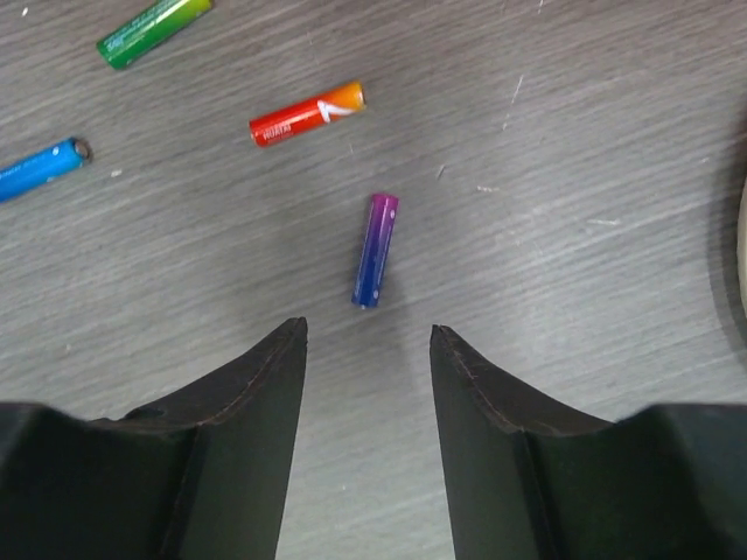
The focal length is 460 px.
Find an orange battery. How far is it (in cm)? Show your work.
Position in the image: (328, 107)
Edges: (252, 136), (362, 94)
Size in pixels = sqrt((362 - 252)^2 + (136 - 94)^2) = 118 px
Real size: about 4.2 cm
Depth = focal length * real size / size in pixels = 460 * 4.2 / 118 = 16.4 cm
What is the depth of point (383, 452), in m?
0.193
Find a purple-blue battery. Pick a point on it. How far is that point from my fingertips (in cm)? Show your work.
Where the fingertips would meet: pixel (366, 335), depth: about 14.9 cm
Purple-blue battery: pixel (382, 215), depth: about 17.0 cm
Forward = object depth - fingertip depth = 17.0 - 14.9 = 2.1 cm
Right of the fingertips: about 0.5 cm
Down from the fingertips: about -4.2 cm
Straight-line distance = sqrt(forward^2 + right^2 + down^2) = sqrt(2.1^2 + 0.5^2 + (-4.2)^2) = 4.7 cm
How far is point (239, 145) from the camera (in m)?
0.174
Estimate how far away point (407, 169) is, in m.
0.174
